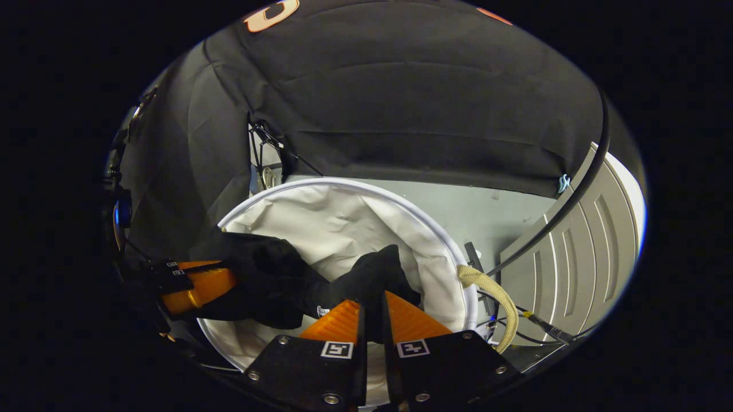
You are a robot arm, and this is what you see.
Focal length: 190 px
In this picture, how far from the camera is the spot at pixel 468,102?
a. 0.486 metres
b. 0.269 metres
a
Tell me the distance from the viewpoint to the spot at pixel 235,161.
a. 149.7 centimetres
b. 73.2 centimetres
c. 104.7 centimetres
b
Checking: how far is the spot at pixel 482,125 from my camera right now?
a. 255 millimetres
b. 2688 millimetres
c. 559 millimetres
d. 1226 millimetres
c
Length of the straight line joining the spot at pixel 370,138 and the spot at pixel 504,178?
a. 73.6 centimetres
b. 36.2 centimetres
a
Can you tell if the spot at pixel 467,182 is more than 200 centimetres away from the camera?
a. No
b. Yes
a
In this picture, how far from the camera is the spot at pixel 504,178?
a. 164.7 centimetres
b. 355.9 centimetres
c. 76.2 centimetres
c
